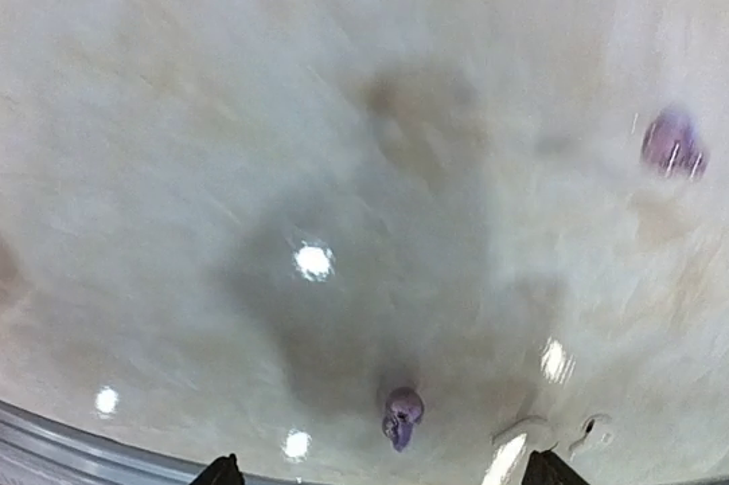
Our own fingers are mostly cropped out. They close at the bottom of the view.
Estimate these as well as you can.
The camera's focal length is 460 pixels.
Operator: Determine how far the end effector tips are from the seated purple earbud @ column 405, row 407. Use a full sentence.
Robot: The fingertips are 12.3 cm from the seated purple earbud @ column 405, row 407.
